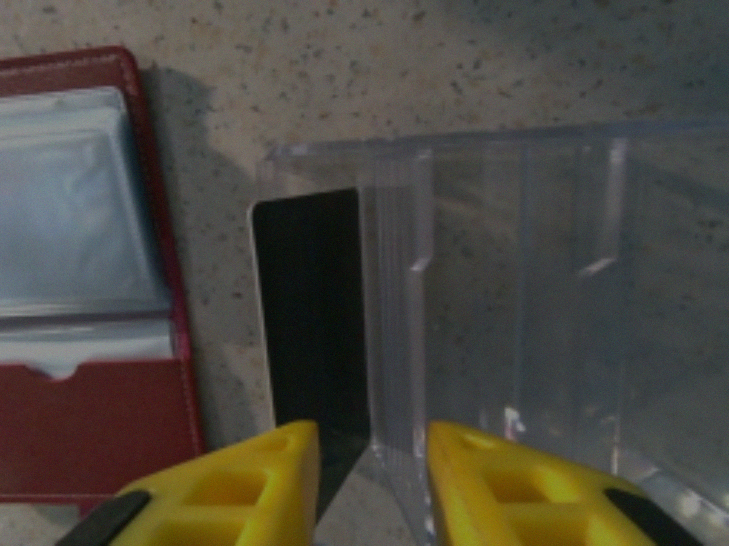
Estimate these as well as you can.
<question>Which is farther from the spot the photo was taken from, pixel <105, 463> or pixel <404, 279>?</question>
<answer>Pixel <105, 463></answer>
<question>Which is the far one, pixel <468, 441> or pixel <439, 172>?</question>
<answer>Pixel <439, 172></answer>
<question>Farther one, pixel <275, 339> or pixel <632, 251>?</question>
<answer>Pixel <632, 251></answer>
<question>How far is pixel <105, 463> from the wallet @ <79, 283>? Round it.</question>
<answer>7 cm</answer>
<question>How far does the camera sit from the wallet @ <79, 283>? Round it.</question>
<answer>14 cm</answer>
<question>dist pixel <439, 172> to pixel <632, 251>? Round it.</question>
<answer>6 cm</answer>
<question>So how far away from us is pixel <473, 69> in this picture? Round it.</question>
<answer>13 cm</answer>
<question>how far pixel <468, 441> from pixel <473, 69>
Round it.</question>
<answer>10 cm</answer>
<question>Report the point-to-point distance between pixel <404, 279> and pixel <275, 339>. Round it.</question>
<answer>5 cm</answer>
